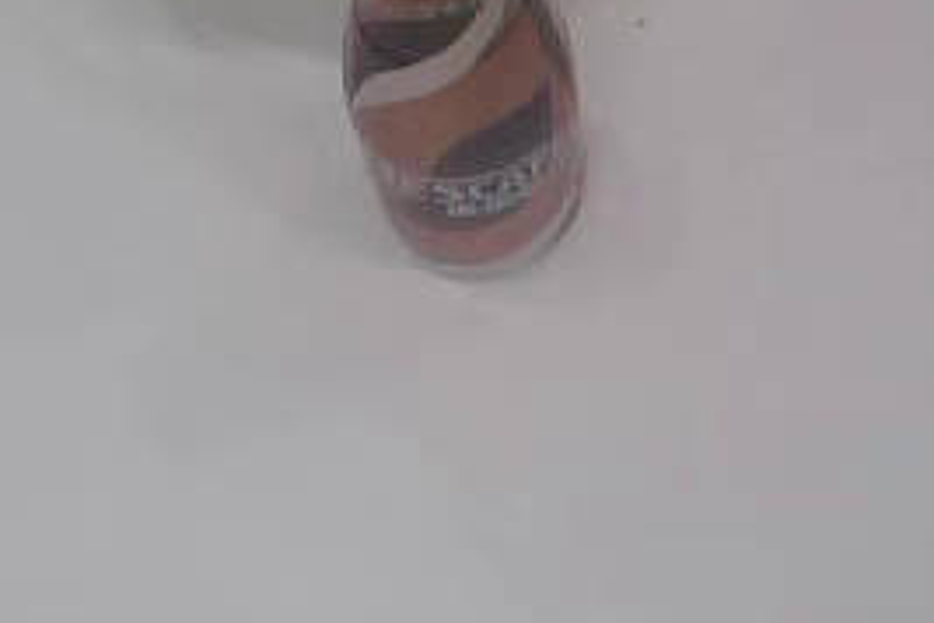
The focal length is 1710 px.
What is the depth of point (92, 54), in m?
0.522
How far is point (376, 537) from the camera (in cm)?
46.3
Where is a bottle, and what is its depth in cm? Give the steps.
Position in the image: (456, 43)
Edges: (349, 41), (548, 1)
Span in the image = √((548 - 349)² + (41 - 1)²) = 203 px
Real span ≈ 4.6 cm
Depth = focal length · real span / span in the image = 1710 · 4.6 / 203 = 38.7 cm
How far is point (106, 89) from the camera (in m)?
0.517
